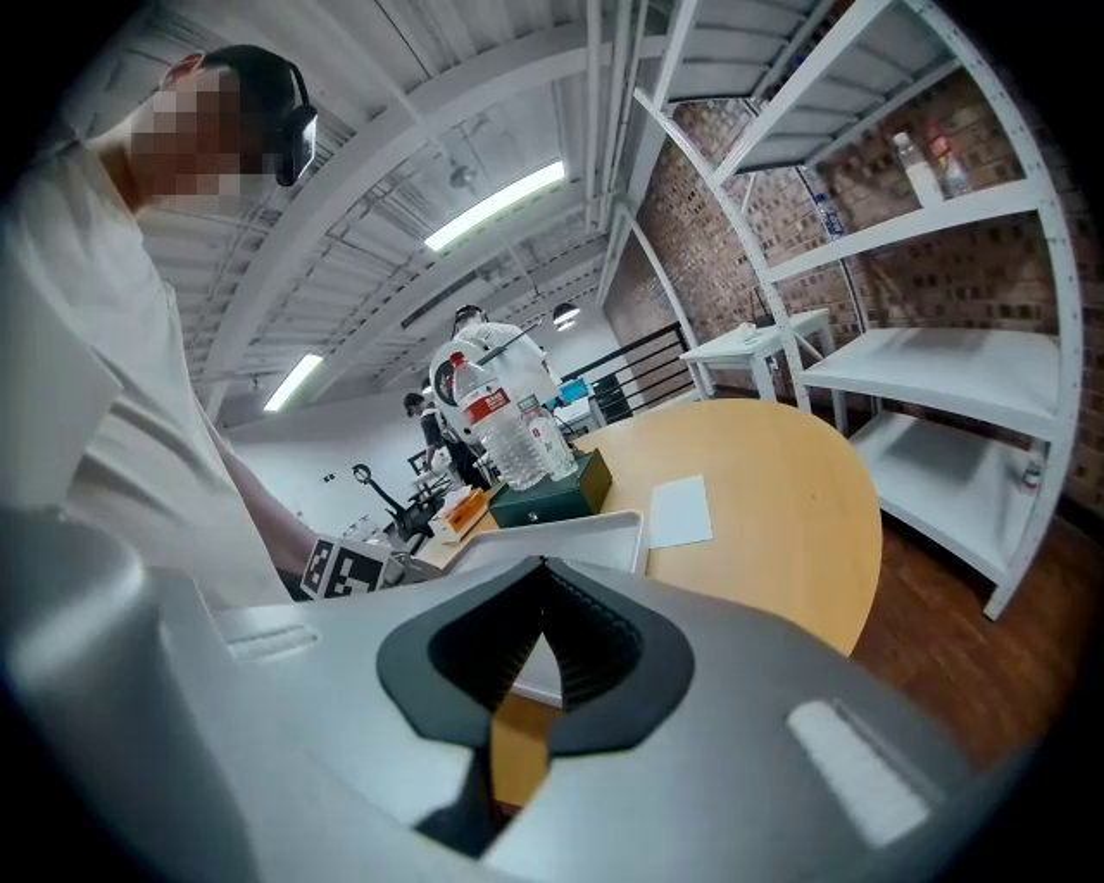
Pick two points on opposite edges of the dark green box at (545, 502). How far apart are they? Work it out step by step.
True size ≈ 25.9 cm
Edges: (497, 524), (609, 474)
Size in the image = √((609 − 497)² + (524 − 474)²) = 123 px
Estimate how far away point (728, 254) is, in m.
1.515
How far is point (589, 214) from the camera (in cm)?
261.6
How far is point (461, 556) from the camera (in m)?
0.496
